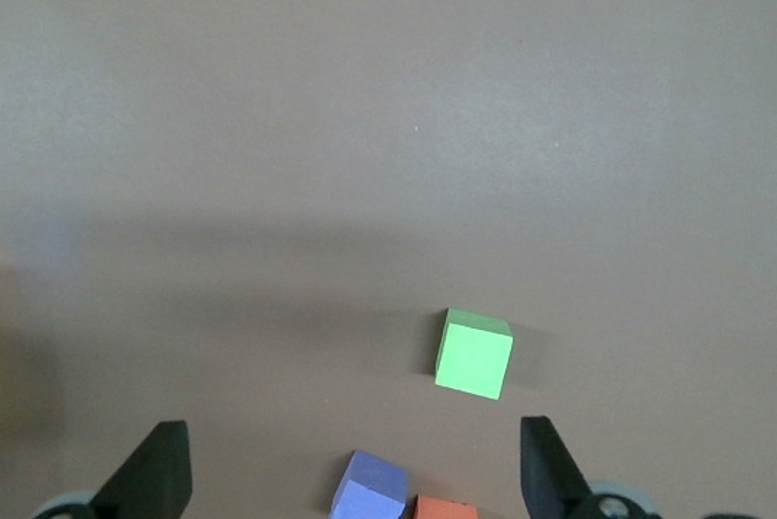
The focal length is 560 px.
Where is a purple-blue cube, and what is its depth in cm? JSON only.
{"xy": [369, 500], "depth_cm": 52.4}
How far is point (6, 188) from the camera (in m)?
0.567
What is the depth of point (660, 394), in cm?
56.4
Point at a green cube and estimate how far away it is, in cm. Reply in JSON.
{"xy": [475, 348], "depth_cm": 50.9}
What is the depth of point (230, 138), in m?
0.556
